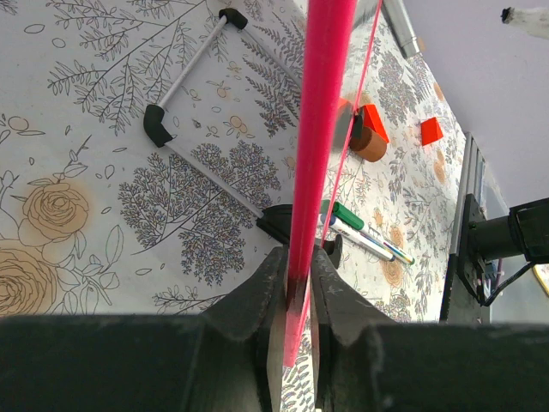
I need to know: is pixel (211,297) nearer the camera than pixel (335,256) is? yes
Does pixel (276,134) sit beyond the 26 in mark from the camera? no
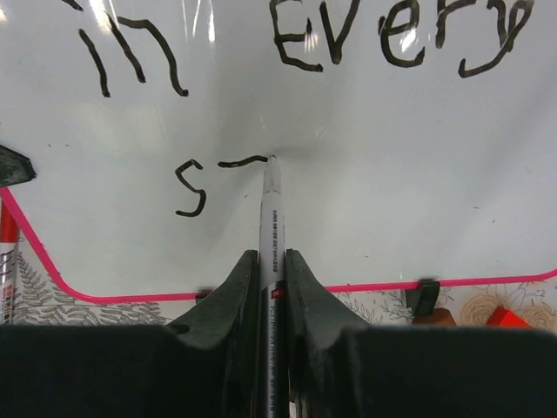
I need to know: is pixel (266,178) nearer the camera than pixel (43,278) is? yes
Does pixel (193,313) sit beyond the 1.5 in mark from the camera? yes
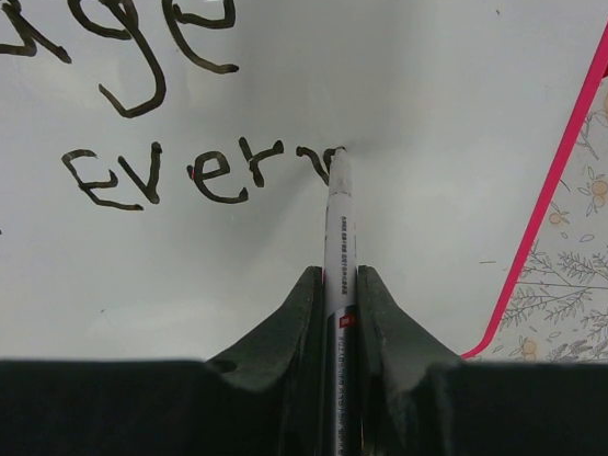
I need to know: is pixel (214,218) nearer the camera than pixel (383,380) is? no
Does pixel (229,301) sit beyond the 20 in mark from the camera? no
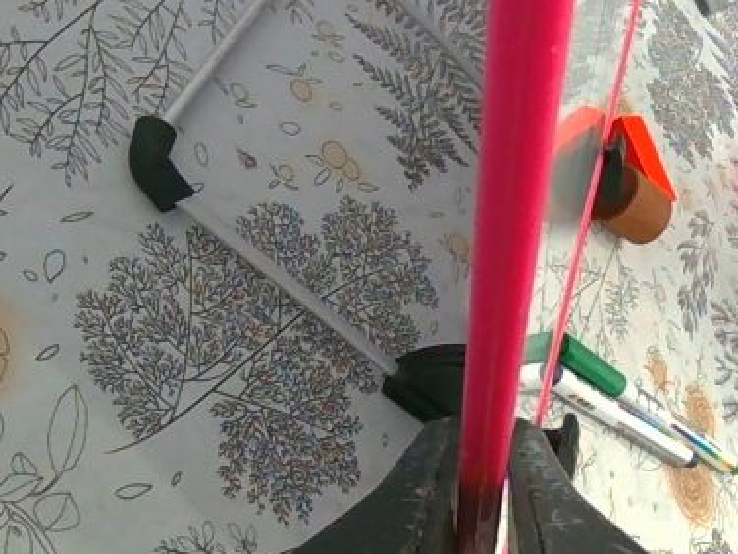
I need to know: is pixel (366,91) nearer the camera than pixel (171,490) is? no
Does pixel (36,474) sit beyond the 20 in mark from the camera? no
